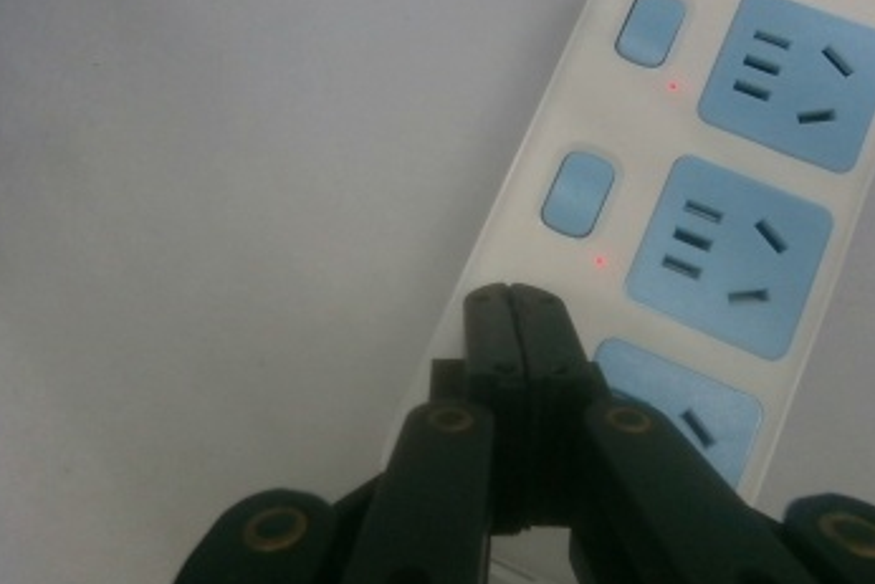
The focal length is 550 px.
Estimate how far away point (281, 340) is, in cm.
14.4
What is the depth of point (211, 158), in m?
0.152
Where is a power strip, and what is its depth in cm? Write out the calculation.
Pixel: (673, 216)
Edge pixels: (521, 145), (841, 264)
Apparent span = sqrt((841 - 521)**2 + (264 - 145)**2) = 341 px
Physical span ~ 7.0 cm
Distance from the camera = focal length * physical span / apparent span = 550 * 7.0 / 341 = 11.3 cm
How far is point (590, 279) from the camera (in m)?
0.113
